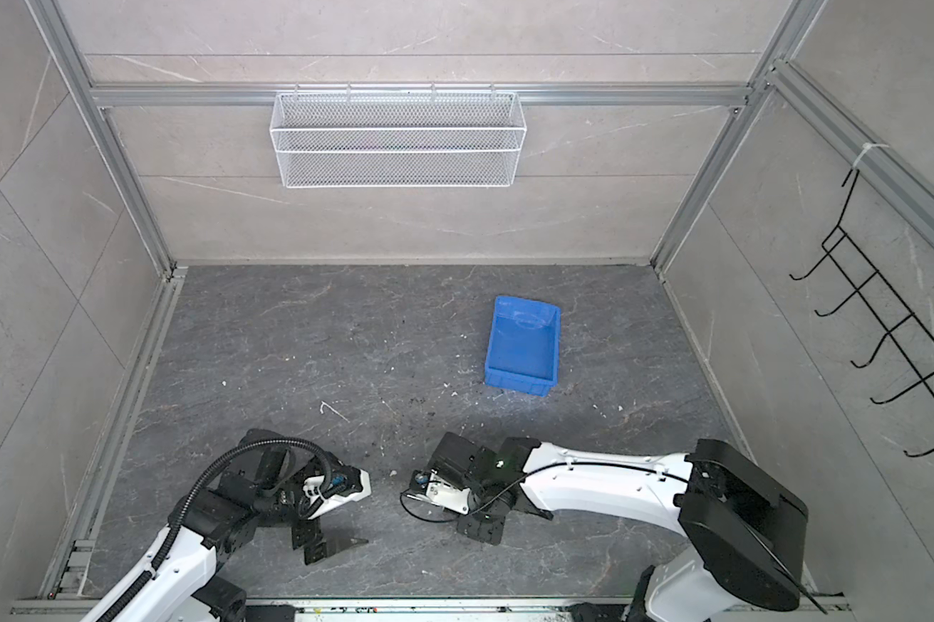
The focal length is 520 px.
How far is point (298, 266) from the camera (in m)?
1.23
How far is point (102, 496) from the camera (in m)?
0.90
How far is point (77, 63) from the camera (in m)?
0.88
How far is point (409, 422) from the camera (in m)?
0.97
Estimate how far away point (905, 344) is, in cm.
69.3
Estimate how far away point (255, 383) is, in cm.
103.0
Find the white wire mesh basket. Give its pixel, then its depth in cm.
(315, 149), 95.9 cm
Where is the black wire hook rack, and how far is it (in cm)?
(905, 354), 68.0 cm
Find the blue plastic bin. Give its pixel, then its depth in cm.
(521, 346), 108.6 cm
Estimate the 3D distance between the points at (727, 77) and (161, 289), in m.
1.26
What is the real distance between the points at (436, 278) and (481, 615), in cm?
68.7
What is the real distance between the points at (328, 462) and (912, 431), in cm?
78.8
